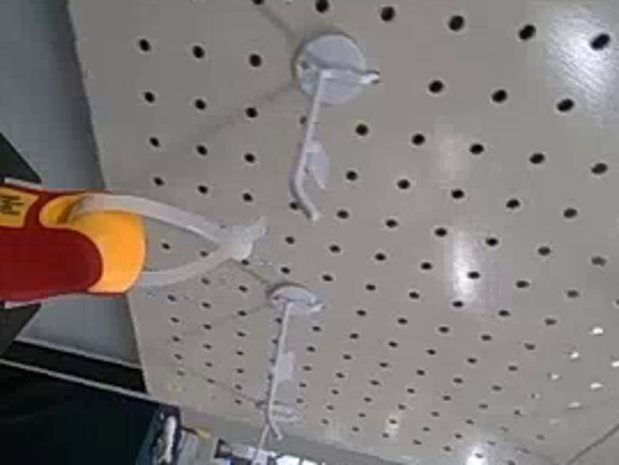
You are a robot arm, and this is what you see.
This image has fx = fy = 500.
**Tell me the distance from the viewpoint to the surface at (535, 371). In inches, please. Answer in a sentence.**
I'd say 14.9 in.

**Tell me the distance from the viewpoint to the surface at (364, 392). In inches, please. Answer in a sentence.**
I'd say 17.1 in.

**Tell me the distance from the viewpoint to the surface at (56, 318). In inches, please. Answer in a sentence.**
I'd say 19.3 in.

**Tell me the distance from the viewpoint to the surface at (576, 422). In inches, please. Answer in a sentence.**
I'd say 16.4 in.

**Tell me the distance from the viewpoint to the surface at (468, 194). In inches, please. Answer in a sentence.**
I'd say 11.1 in.

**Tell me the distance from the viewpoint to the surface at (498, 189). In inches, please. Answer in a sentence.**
I'd say 10.9 in.

